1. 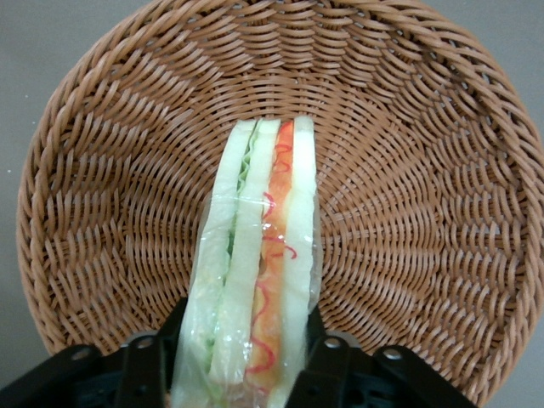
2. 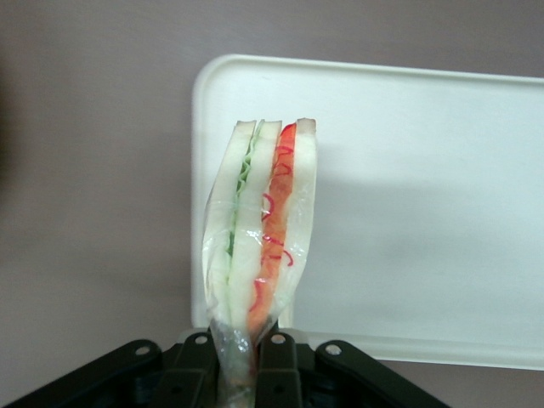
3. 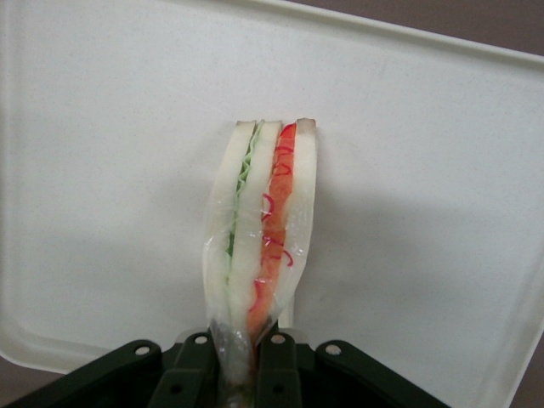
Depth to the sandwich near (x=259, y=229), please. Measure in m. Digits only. 0.130
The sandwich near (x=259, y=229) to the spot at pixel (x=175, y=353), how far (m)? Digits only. 0.054
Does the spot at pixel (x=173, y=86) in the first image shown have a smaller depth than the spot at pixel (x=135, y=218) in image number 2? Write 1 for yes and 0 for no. 1
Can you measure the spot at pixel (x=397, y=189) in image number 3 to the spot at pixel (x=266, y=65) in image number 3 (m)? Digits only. 0.111
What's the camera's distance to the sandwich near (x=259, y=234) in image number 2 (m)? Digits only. 0.122
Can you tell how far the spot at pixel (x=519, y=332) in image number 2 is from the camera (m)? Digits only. 0.319
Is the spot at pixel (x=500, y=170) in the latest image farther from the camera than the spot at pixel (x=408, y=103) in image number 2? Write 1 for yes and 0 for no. 0
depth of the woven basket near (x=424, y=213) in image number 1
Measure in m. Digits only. 0.216
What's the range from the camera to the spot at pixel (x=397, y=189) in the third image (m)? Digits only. 0.207
